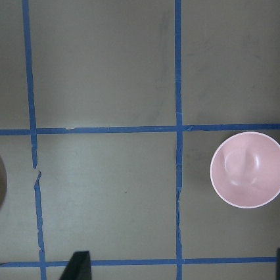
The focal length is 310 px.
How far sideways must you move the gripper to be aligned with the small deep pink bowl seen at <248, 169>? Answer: From here, 13.7 centimetres right.
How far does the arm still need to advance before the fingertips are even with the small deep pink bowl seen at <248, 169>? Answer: 36.2 centimetres or so.
